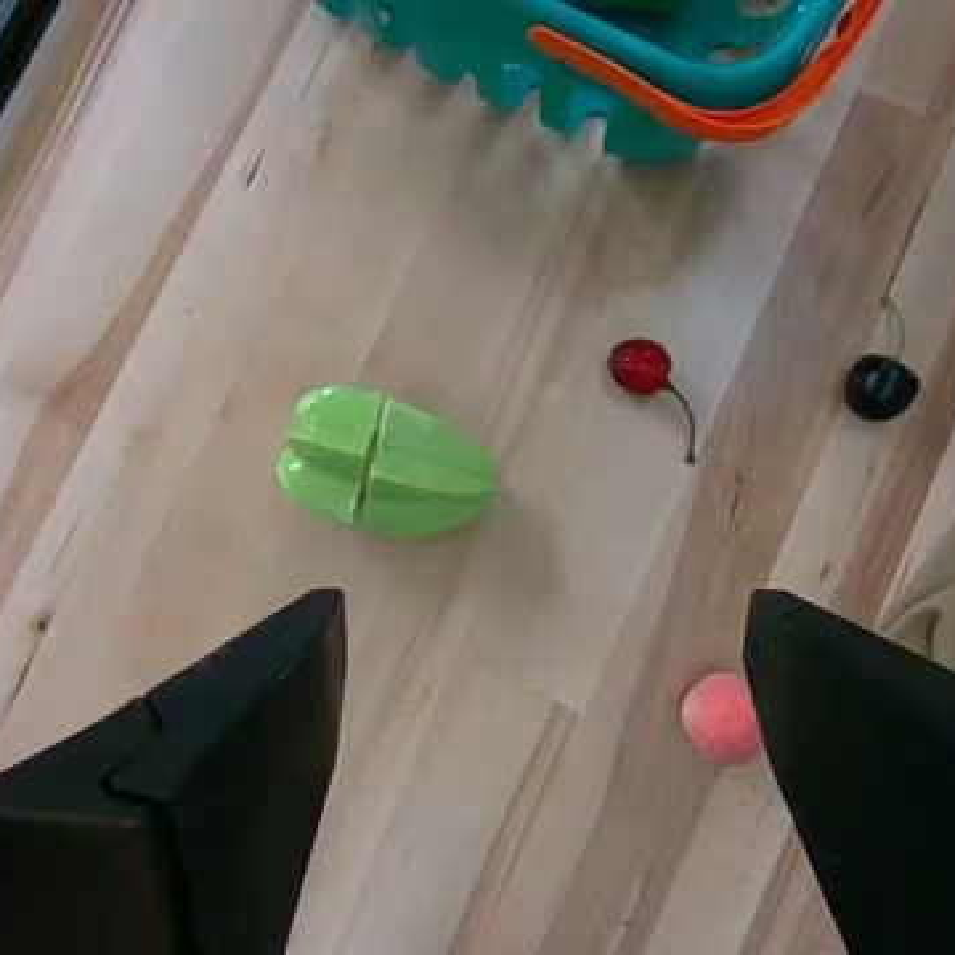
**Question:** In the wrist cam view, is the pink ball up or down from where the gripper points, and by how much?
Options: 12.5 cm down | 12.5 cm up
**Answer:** 12.5 cm down

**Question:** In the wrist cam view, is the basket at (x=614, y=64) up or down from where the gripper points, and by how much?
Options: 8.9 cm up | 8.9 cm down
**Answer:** 8.9 cm up

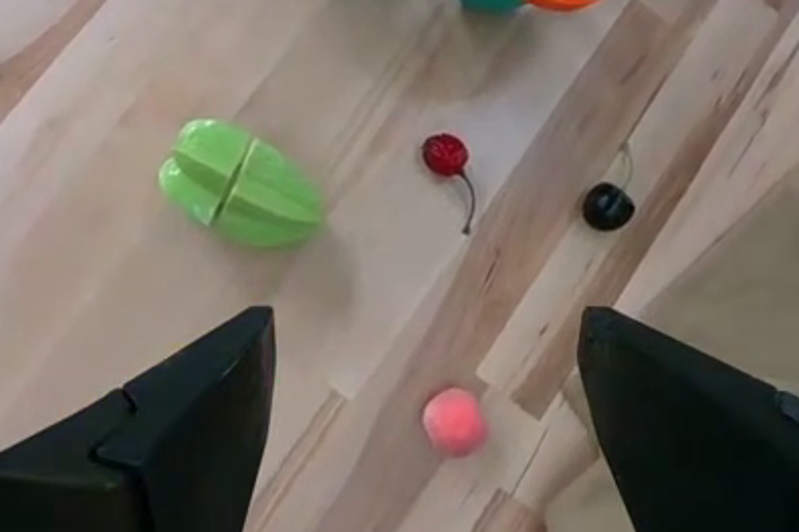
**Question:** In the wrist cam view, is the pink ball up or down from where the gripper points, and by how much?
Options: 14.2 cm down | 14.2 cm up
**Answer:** 14.2 cm down

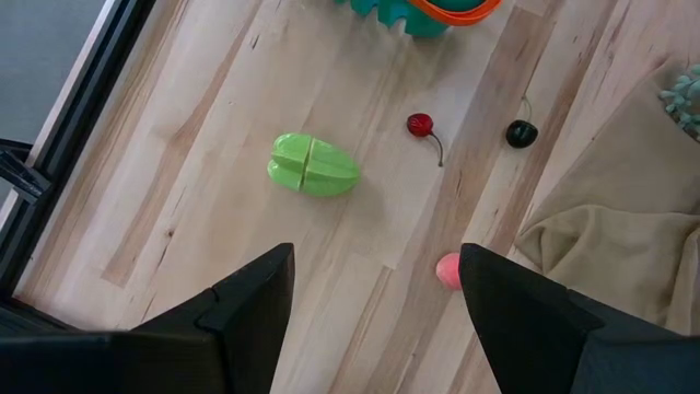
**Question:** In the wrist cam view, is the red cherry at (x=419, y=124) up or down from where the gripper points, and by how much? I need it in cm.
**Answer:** 1.1 cm up

